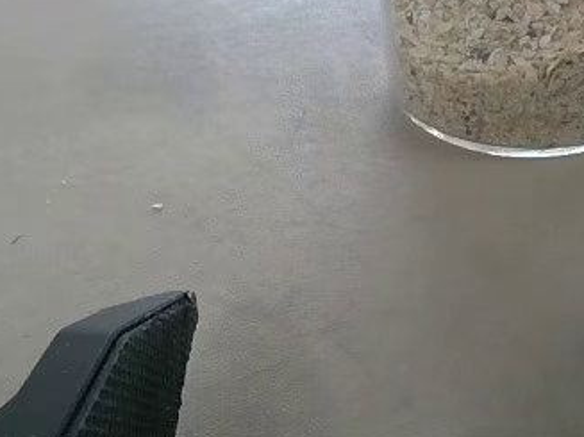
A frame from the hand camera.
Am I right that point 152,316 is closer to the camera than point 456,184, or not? Yes.
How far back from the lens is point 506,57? ~12.4 cm.
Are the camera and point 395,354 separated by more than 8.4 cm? Yes.
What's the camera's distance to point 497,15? ~12.4 cm.
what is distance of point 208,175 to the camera ~15.0 cm.
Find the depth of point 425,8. ~13.0 cm.
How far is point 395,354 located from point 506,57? ~5.8 cm.
